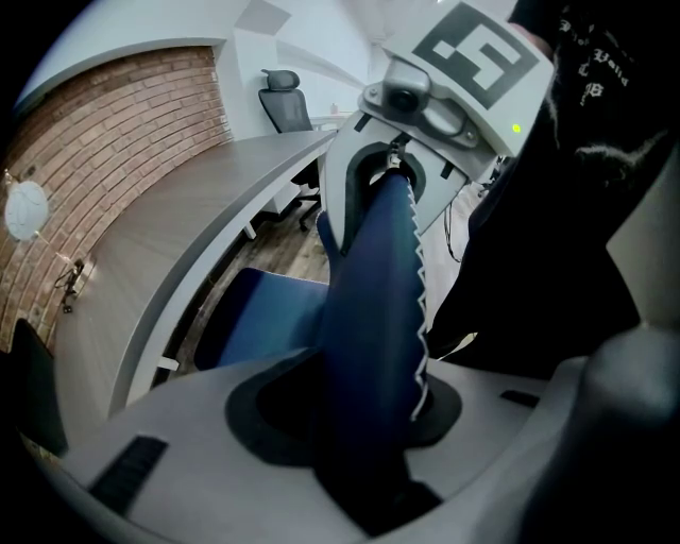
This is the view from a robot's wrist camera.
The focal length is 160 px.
further back: point 299,134 or point 404,210 = point 299,134
sensor-to-point 243,218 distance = 26.1 cm
depth of point 417,321 = 6.9 cm
distance from camera to point 422,204 = 10.5 cm
point 407,289 z distance from camera = 7.6 cm
